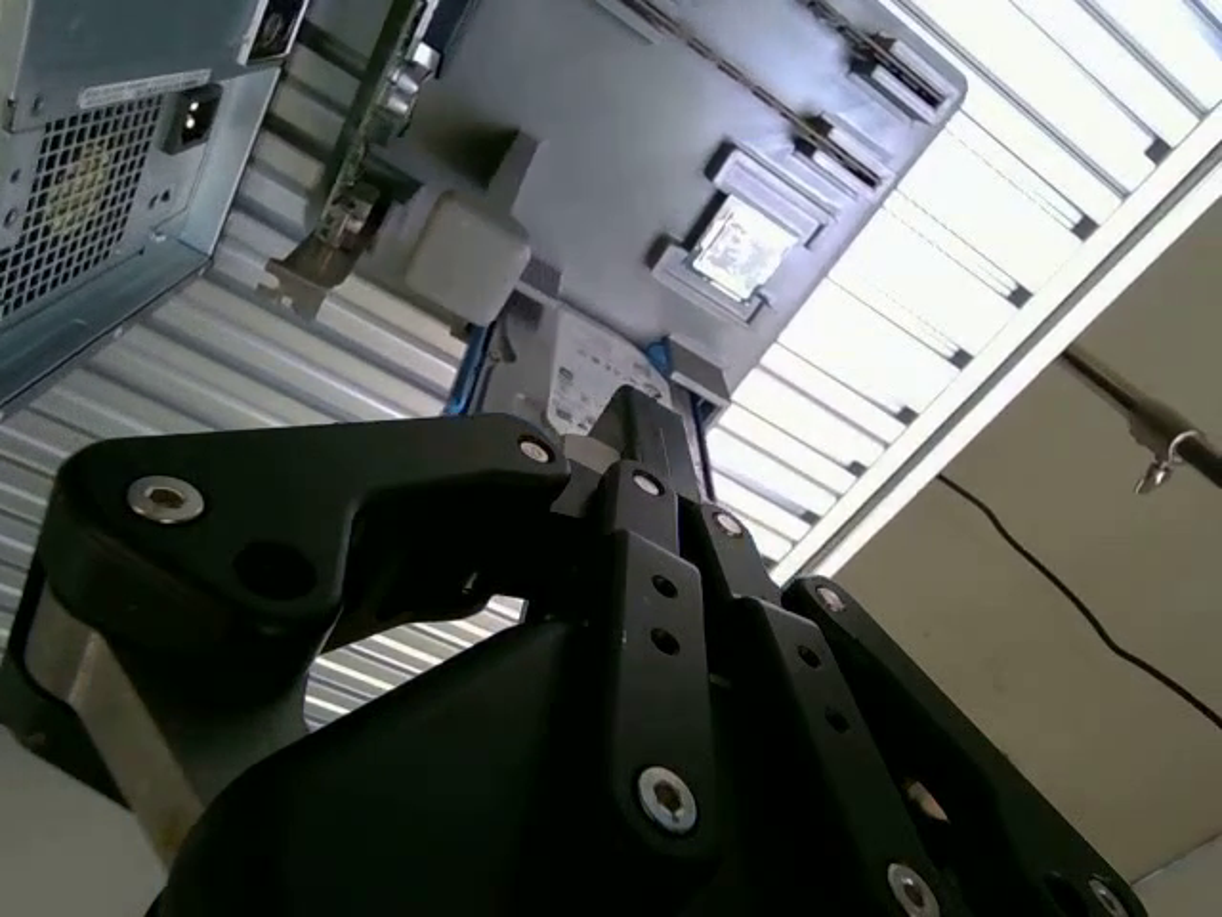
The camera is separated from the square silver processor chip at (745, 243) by 0.33 m.
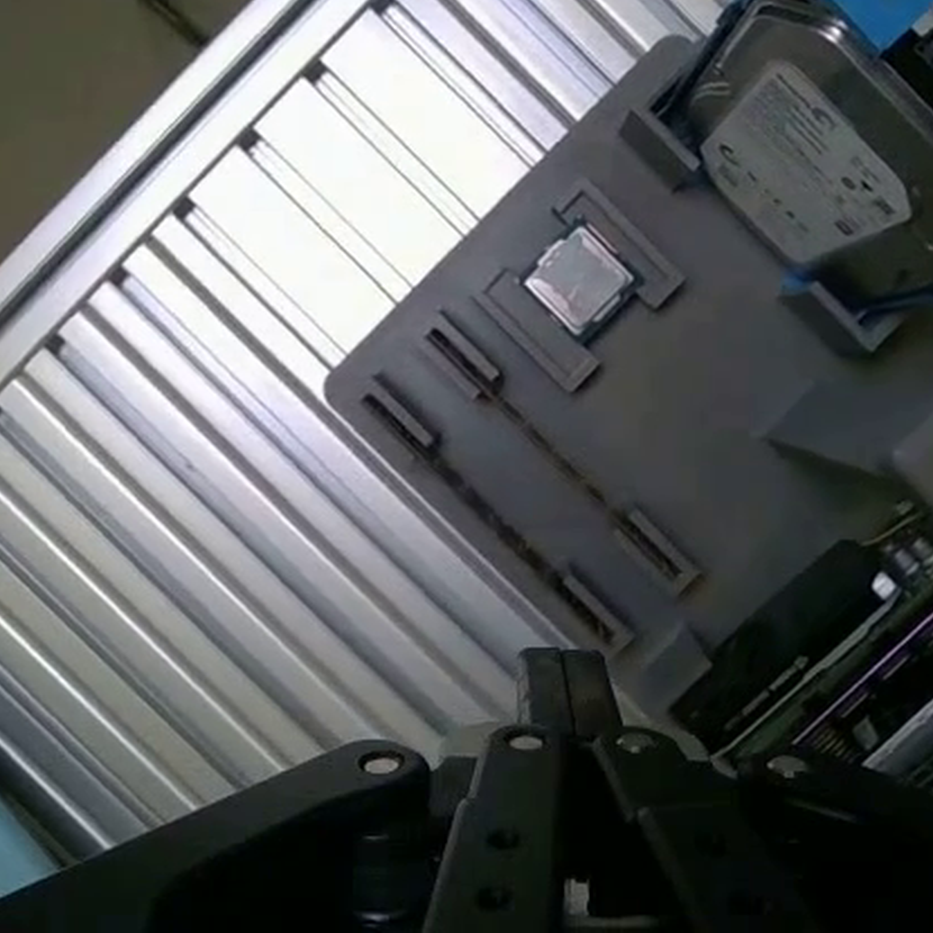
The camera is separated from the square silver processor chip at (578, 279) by 0.35 m.
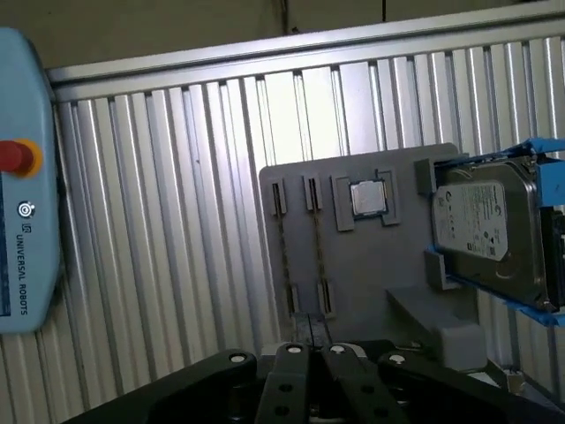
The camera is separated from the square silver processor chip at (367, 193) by 0.35 m.
